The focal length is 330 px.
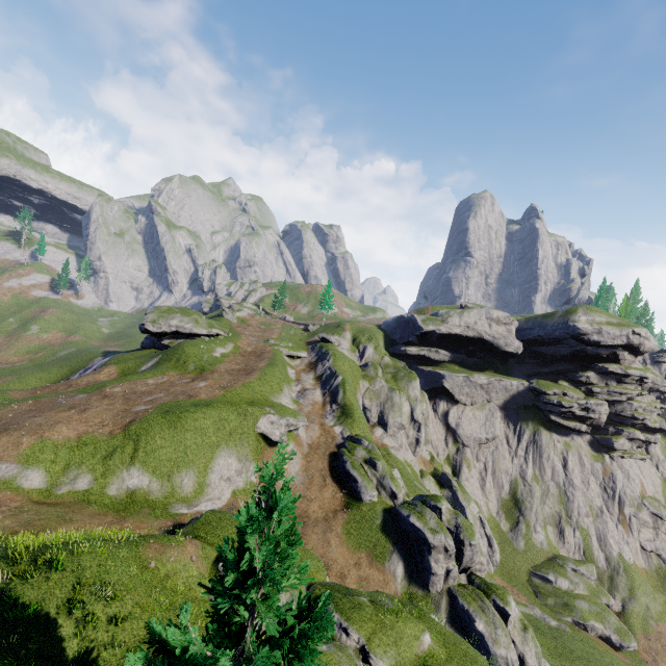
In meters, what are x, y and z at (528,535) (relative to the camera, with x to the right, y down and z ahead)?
(30.14, 31.26, 51.44)

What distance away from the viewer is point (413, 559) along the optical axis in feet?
91.6

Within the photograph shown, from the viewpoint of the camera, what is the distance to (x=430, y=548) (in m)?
26.9

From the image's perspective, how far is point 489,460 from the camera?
58.1 m

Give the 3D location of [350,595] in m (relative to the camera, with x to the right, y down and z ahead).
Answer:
(0.93, 14.19, 17.98)

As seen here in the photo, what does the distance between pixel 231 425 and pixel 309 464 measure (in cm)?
947

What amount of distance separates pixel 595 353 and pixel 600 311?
30.3 feet

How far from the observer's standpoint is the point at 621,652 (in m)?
40.4

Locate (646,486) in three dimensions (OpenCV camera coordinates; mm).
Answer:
(54117, 26475, 57438)

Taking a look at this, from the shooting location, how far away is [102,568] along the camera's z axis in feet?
51.4

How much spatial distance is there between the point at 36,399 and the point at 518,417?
70.6 metres

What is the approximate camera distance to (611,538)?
171ft

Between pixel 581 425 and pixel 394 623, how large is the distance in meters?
59.7

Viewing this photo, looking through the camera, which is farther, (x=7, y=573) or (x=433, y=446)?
(x=433, y=446)

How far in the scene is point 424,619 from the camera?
58.5 feet

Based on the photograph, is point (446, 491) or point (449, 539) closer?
point (449, 539)

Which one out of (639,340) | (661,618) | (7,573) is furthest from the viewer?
(639,340)

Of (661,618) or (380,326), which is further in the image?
(380,326)

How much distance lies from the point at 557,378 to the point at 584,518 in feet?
79.5

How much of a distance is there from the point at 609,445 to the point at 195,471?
68902 mm

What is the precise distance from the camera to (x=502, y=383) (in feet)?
202

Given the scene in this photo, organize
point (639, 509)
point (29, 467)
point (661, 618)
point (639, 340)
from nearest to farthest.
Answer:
point (29, 467) → point (661, 618) → point (639, 509) → point (639, 340)

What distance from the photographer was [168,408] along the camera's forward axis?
32.1 m
